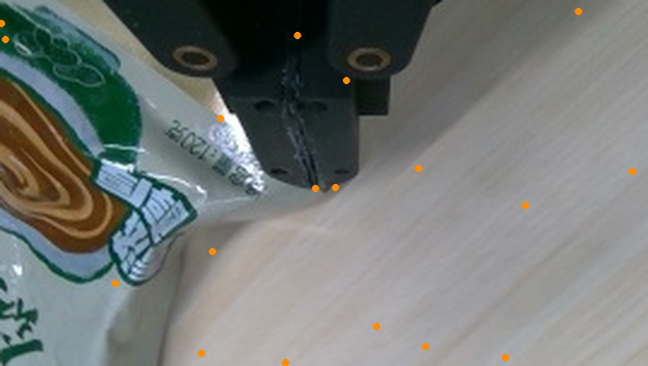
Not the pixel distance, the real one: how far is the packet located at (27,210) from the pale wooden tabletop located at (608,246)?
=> about 137 millimeters
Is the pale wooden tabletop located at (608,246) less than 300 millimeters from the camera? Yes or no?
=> yes
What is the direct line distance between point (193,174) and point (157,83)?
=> about 18 millimeters
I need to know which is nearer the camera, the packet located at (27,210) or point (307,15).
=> point (307,15)
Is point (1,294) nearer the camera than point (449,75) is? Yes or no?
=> no
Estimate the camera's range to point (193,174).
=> about 100 millimeters
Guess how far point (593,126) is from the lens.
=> about 108 millimeters
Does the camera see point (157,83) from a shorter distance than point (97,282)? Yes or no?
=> yes
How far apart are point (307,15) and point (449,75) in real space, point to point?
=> about 44 millimeters
